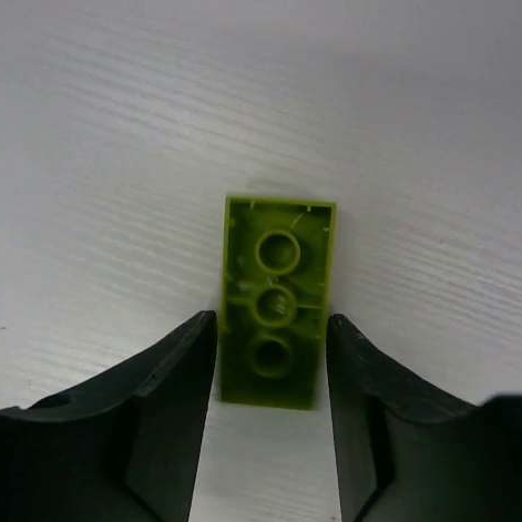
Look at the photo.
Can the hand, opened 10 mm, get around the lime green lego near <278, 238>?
Nope
